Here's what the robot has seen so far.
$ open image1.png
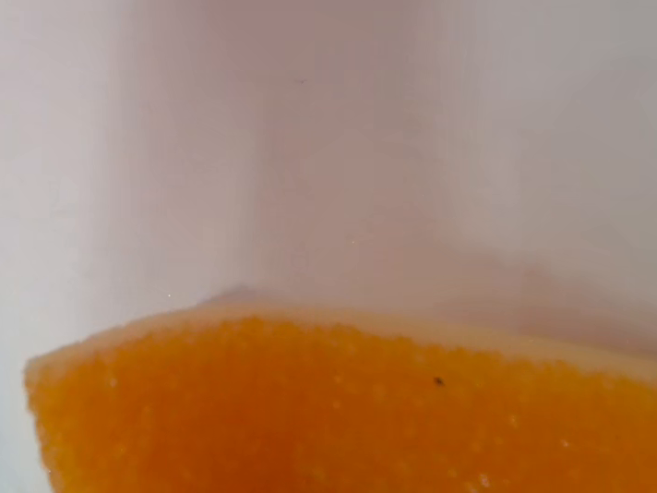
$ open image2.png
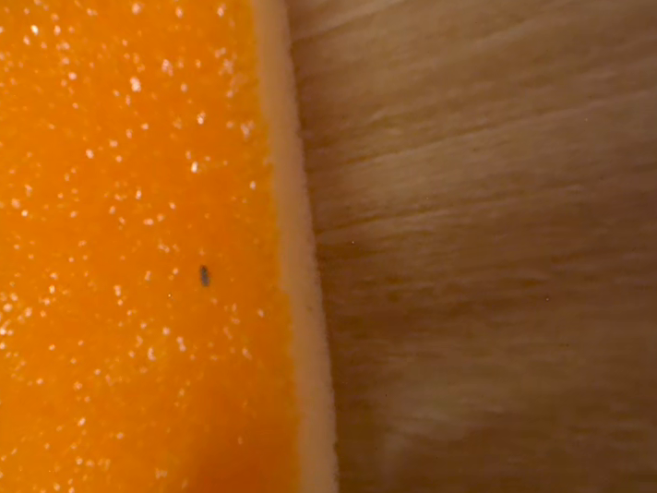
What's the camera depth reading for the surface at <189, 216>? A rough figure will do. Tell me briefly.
Somewhere near 4 inches.

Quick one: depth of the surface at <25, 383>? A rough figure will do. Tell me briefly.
Estimated at 4 inches.

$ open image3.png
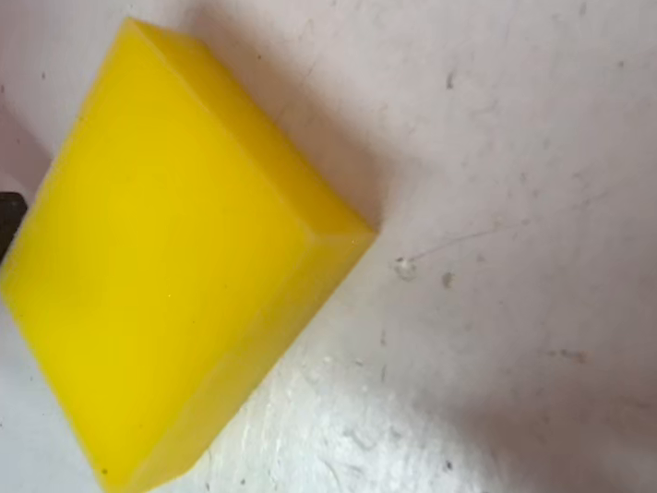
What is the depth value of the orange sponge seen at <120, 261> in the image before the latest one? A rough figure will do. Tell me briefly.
4 inches or so.

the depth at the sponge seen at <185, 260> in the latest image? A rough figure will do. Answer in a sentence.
The camera is 5 inches from the sponge seen at <185, 260> in the latest image.

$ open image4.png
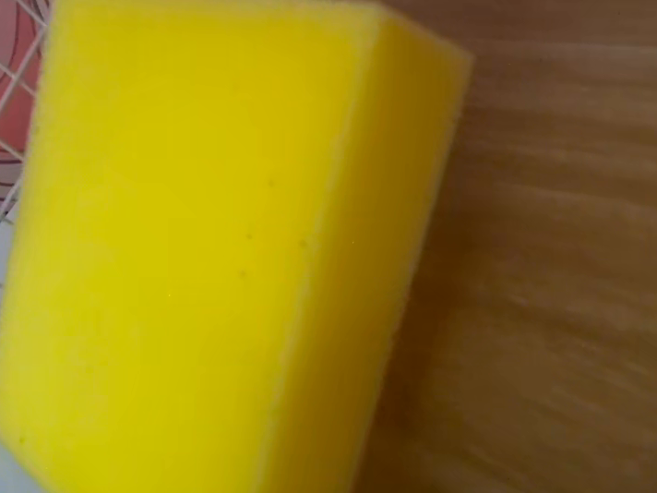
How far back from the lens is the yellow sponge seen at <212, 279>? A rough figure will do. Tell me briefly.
Depth: 3 inches.

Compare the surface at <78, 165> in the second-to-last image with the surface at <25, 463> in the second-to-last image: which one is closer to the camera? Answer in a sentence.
The surface at <78, 165> in the second-to-last image is in front.

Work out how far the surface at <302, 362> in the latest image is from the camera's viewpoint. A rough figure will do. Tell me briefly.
Approximately 3 inches.

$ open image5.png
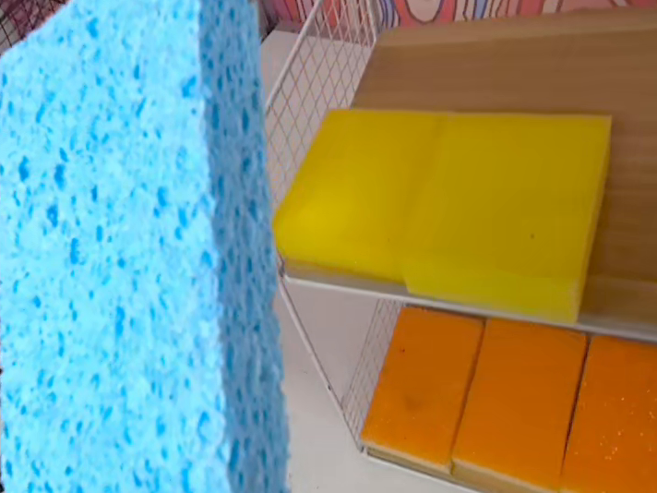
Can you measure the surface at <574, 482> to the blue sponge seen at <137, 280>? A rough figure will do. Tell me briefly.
Estimated: 17 inches.

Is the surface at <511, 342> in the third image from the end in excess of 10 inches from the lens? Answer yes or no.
no

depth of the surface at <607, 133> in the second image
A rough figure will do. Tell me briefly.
4 inches or so.

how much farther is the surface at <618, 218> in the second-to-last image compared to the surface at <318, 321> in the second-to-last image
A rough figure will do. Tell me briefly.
Looks like 1 inch.

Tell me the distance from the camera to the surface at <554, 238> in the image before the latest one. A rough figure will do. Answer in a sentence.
I'd estimate 4 inches.

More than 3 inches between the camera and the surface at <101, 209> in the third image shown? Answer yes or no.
yes

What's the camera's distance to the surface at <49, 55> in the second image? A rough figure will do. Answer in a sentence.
It's roughly 4 inches from the lens.

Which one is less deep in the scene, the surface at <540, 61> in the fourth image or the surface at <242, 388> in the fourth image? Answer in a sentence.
That would be the surface at <242, 388> in the fourth image.

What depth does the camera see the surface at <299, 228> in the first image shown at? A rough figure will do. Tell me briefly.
Around 5 inches.

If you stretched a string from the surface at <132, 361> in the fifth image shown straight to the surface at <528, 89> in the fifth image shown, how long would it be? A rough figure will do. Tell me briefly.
About 12 inches, straight-line.

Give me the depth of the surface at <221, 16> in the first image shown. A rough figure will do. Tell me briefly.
Somewhere near 5 inches.

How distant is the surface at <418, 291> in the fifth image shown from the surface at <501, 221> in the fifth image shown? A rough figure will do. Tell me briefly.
Roughly 2 inches in a straight line.

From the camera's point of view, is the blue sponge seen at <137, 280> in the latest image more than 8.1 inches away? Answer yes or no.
no

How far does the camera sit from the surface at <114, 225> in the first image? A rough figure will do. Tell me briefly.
Looks like 6 inches.

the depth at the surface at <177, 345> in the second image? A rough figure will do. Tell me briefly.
Looks like 4 inches.

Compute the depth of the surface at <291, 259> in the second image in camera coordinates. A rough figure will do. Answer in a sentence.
The surface at <291, 259> in the second image sits about 4 inches away.

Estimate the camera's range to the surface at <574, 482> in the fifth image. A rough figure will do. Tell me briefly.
About 18 inches from the camera.

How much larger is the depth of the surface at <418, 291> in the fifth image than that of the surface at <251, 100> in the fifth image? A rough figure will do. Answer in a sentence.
The gap is 8 inches.

